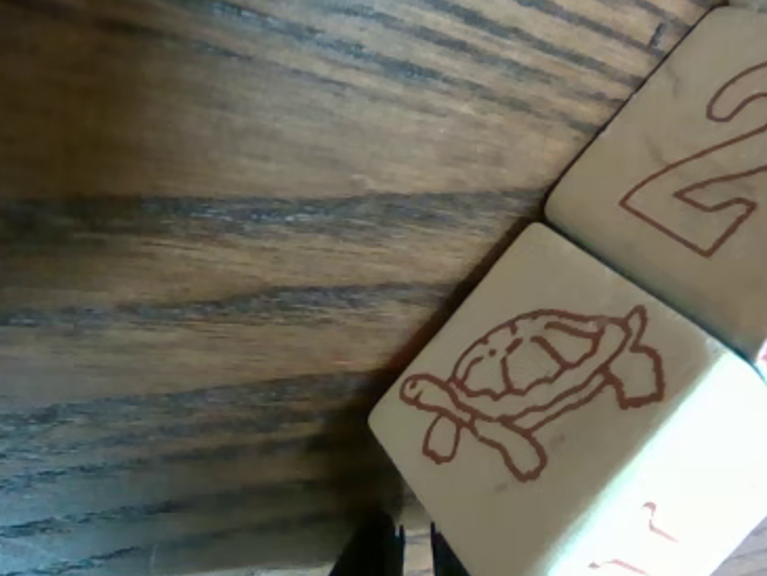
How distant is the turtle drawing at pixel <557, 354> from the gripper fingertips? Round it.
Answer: My estimate: 0.04 m.
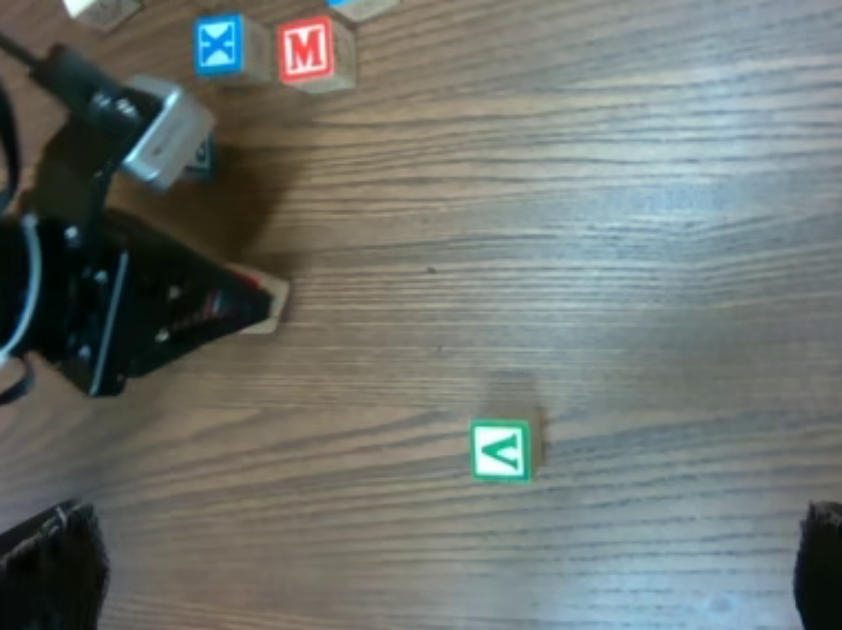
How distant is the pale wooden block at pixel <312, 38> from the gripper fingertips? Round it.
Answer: My estimate: 0.32 m.
